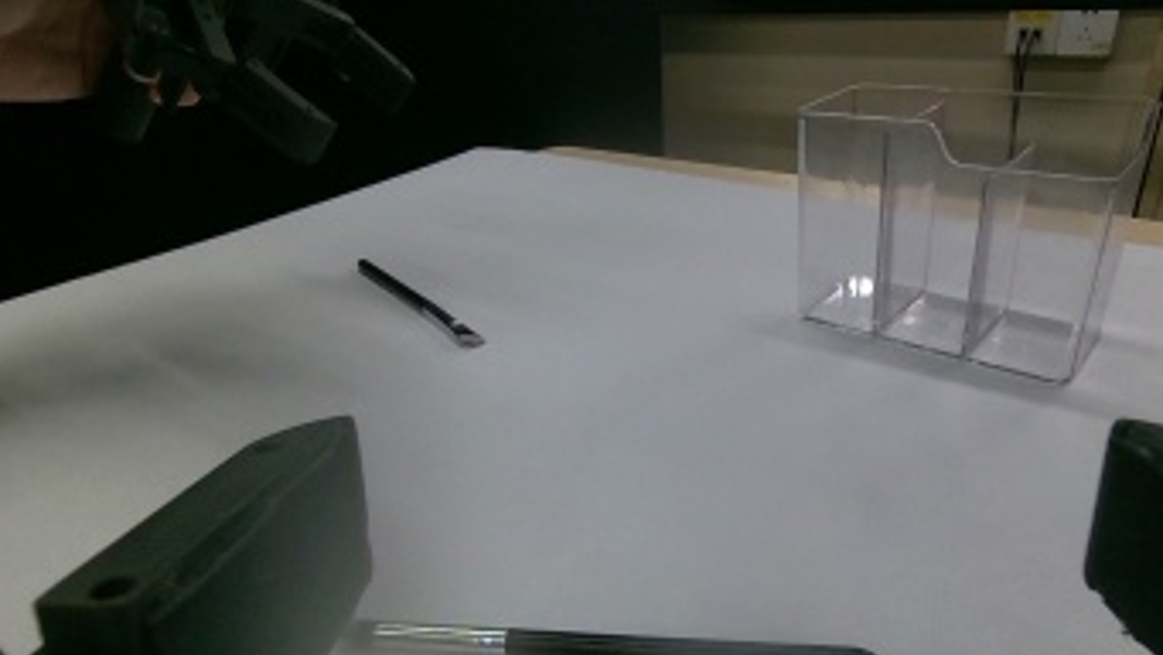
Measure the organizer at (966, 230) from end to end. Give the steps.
Actual size ~ 12.8 cm
Edge pixels: (798, 218), (1117, 243)
Size in pixels = sqrt((1117 - 798)**2 + (243 - 218)**2) = 320 px
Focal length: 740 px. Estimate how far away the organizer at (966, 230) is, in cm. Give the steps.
Depth = focal length * actual size / size in pixels = 740 * 12.8 / 320 = 29.6 cm
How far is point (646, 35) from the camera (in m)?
1.429
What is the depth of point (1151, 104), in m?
0.287
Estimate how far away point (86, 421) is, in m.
0.348
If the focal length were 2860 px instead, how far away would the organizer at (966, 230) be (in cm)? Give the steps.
Depth = focal length * actual size / size in pixels = 2860 * 12.8 / 320 = 114.4 cm
